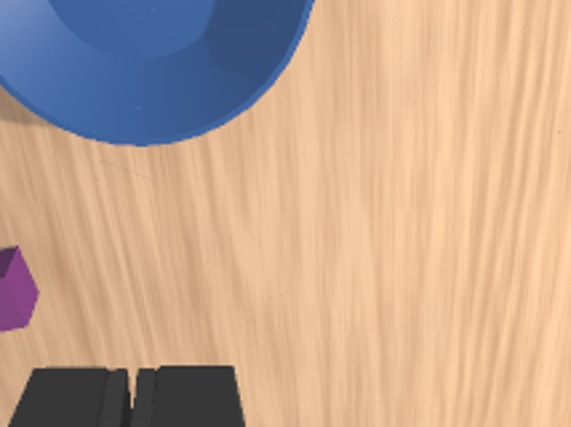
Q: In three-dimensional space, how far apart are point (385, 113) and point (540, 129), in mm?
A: I get 70 millimeters.
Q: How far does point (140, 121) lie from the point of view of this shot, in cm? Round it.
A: Looks like 32 centimeters.
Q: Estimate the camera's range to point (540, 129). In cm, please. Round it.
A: I'd estimate 36 centimeters.
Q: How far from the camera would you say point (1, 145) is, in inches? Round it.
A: Around 14 inches.
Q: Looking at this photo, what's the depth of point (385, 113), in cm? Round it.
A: It's roughly 35 centimeters from the lens.
